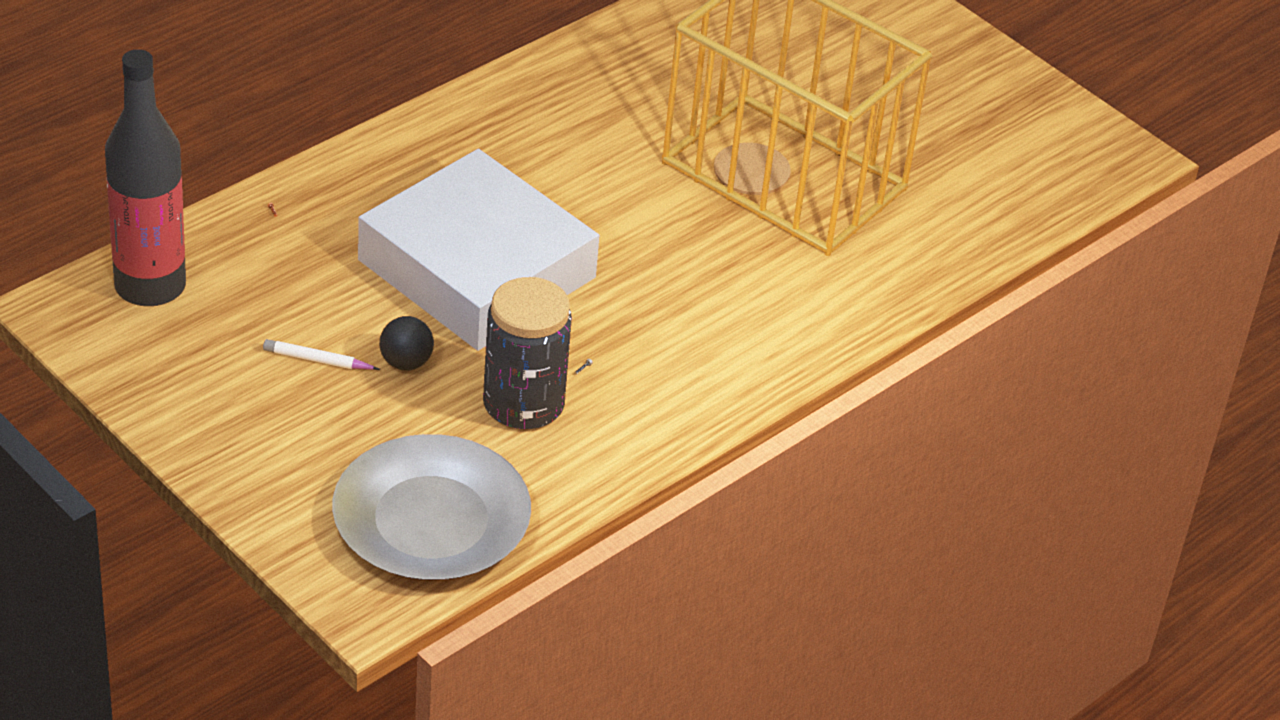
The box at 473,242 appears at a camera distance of 10 feet.
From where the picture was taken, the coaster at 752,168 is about 11 feet away.
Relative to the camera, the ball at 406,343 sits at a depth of 10 feet.
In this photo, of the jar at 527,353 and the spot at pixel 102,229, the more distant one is the spot at pixel 102,229.
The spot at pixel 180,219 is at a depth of 10 feet.
